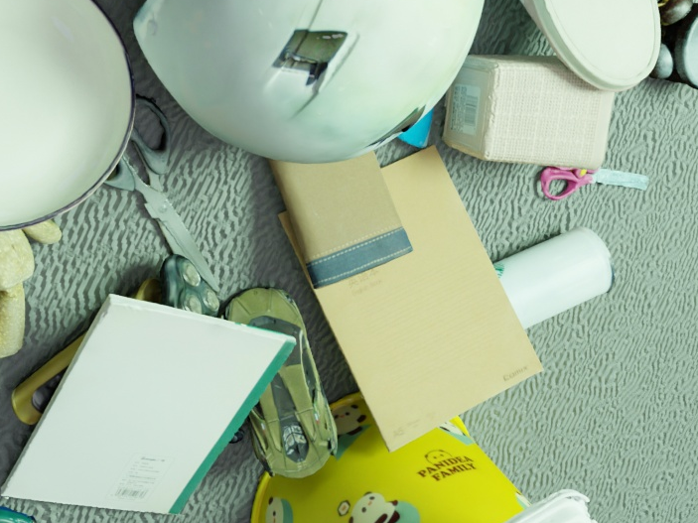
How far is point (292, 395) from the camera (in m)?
0.715
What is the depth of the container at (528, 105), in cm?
75.8
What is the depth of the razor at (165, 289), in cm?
67.9
